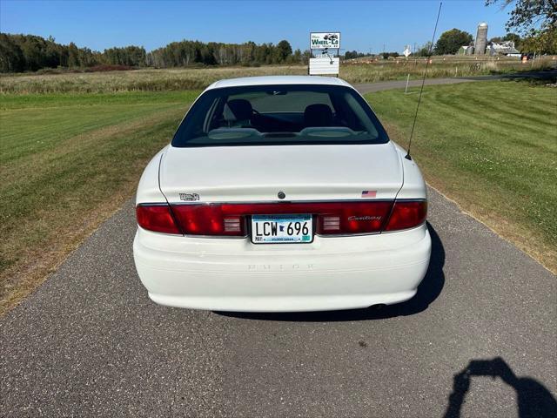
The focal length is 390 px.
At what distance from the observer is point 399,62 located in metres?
58.2

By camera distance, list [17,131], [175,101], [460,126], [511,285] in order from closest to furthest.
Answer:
[511,285] → [460,126] → [17,131] → [175,101]

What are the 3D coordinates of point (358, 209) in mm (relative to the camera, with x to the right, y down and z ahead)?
(435, 2, 2156)

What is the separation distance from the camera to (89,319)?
2809 millimetres

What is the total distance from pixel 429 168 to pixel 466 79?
32.4 meters

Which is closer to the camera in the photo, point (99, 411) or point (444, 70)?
point (99, 411)

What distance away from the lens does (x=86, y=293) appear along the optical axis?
3.13 m

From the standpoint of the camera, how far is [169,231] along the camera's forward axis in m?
2.22

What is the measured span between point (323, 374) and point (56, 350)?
5.51 feet

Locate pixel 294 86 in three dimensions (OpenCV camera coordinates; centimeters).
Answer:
(14, -105, 338)

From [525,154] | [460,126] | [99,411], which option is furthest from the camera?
[460,126]

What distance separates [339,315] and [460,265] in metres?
1.45

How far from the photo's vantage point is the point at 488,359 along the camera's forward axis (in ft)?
7.86

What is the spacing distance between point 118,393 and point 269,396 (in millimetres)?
825

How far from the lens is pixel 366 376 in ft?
7.48

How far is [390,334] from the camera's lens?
8.66 ft

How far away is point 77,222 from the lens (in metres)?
4.71

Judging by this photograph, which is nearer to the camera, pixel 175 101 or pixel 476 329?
pixel 476 329

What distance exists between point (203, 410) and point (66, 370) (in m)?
0.90

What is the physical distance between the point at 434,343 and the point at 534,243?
2.19m

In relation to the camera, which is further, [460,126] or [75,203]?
[460,126]

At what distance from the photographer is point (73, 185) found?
6180mm

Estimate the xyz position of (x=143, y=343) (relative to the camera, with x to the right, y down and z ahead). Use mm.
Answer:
(-875, 869, 2551)
